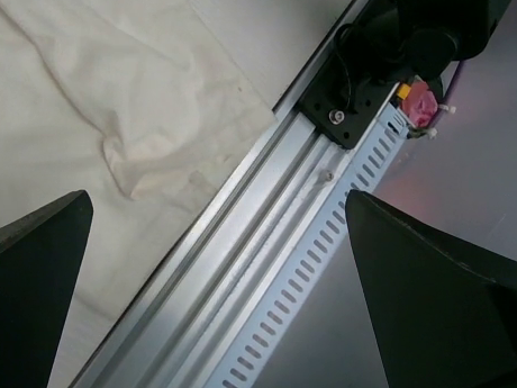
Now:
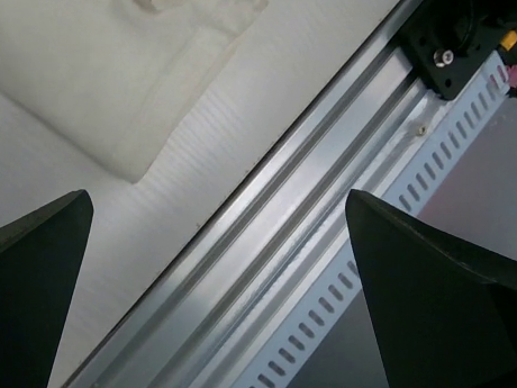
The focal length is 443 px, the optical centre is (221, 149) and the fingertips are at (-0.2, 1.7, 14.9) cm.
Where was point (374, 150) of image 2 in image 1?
[292, 195]
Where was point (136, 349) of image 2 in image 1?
[114, 369]
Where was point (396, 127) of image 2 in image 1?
[307, 175]
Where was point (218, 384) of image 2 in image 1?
out of view
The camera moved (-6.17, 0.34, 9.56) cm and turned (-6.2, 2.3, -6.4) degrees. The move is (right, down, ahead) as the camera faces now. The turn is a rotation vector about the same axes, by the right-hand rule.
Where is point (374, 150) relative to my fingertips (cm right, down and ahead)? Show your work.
In image 1: (292, 195)
Lens distortion: small
Corrected for the turn = (292, 195) rotated by (6.2, -2.3, 6.4) degrees = (271, 153)
Parallax in x = 271 - 374 = -103 px
Pixels from centre = 271 - 221 = 50 px
Depth = (focal length · move right - pixels from centre · move ahead) / parallax = (443 · (-6.17) - 50 · 9.56) / (-103) = (-2733.31 - 478) / (-103) = -3211.31 / (-103) = 31.2 cm
Right of the camera = (x - centre x) · depth / focal length = (374 - 221) · 31.2 / 443 = 10.8 cm
Down from the camera = (y - centre y) · depth / focal length = (150 - 149) · 31.2 / 443 = 0.1 cm
Offset = (right, down, depth) - fingertips = (10.8, 0.1, 31.2) - (-0.2, 1.7, 14.9) = (11.0, -1.6, 16.3) cm
Between the fingers? no
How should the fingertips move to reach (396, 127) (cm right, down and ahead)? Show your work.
In image 1: (307, 175)
Lens distortion: small
Corrected for the turn = (307, 175) rotated by (6.2, -2.3, 6.4) degrees = (288, 135)
Parallax in x = 288 - 396 = -108 px
Pixels from centre = 288 - 221 = 67 px
Depth = (focal length · move right - pixels from centre · move ahead) / parallax = (443 · (-6.17) - 67 · 9.56) / (-108) = (-2733.31 - 640.52) / (-108) = -3373.83 / (-108) = 31.2 cm
Right of the camera = (x - centre x) · depth / focal length = (396 - 221) · 31.2 / 443 = 12.3 cm
Down from the camera = (y - centre y) · depth / focal length = (127 - 149) · 31.2 / 443 = -1.5 cm
Offset = (right, down, depth) - fingertips = (12.3, -1.5, 31.2) - (-0.2, 1.7, 14.9) = (12.5, -3.2, 16.3) cm
Between the fingers? no
